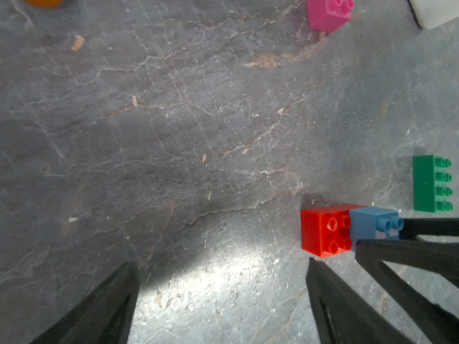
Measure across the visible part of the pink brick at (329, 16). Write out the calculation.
Actual size ≈ 3.7 cm
Edges: (308, 16), (350, 16)
Apparent size = 350 - 308 = 42 px
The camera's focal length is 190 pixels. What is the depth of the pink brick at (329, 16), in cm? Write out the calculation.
Distance = focal length · actual size / apparent size = 190 · 3.7 / 42 = 16.7 cm
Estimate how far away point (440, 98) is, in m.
0.277
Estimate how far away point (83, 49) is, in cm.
10.6
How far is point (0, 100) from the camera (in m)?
0.092
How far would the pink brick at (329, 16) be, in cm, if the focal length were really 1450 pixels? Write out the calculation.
Distance = focal length · actual size / apparent size = 1450 · 3.7 / 42 = 127.7 cm
